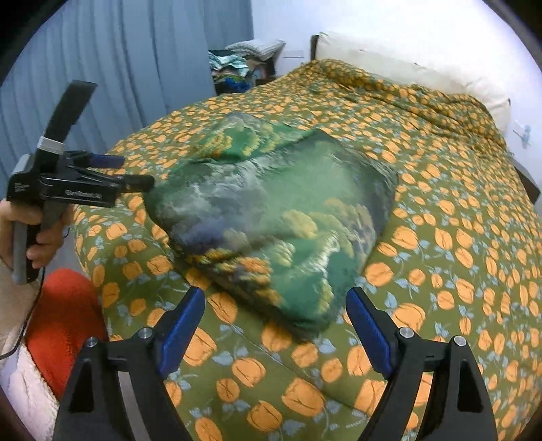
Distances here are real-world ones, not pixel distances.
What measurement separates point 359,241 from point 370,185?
0.330 ft

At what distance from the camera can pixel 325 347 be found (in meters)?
0.207

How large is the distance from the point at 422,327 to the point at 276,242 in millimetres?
228

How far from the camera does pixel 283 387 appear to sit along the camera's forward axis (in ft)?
0.606

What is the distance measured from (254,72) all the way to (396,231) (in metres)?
2.128

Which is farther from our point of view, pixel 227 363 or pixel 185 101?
pixel 185 101

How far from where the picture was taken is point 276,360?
205 millimetres

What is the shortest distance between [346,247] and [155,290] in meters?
0.263

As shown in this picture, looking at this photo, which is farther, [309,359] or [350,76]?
[350,76]

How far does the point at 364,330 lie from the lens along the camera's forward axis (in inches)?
3.36

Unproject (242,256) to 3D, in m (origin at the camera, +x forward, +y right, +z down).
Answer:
(0.219, -0.033, 0.026)

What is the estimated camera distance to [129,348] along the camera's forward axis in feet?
0.187

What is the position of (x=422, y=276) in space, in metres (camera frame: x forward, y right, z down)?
(0.248, 0.222, 0.065)

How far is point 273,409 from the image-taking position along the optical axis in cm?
16.7

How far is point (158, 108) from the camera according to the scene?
1275 millimetres

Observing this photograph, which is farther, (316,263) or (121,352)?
(316,263)

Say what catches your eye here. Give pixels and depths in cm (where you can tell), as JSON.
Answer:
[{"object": "bed", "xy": [457, 237]}, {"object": "folded green garment", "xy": [271, 217], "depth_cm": 23.2}]

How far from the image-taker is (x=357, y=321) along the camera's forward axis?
95 mm
